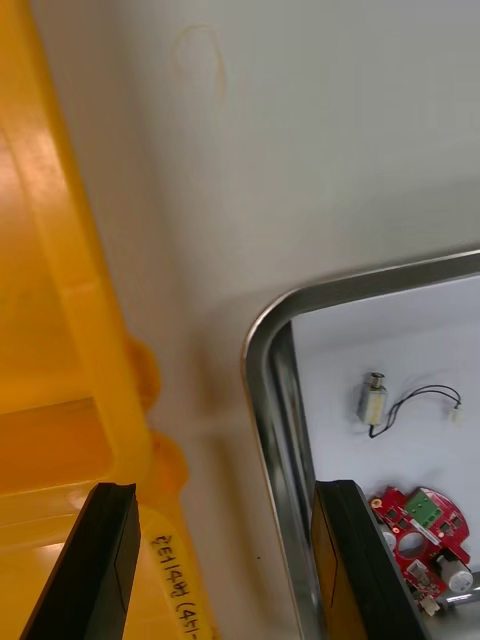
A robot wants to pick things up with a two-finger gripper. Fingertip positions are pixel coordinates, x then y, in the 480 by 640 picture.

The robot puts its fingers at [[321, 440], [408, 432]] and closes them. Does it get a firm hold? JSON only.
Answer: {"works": false, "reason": "misses"}

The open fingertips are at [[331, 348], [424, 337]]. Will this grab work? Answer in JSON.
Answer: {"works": false, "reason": "misses"}

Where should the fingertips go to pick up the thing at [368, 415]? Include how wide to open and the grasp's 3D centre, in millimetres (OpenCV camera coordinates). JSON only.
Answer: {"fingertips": [[343, 394], [399, 396]], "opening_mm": 32, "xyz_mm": [79, 48, 219]}

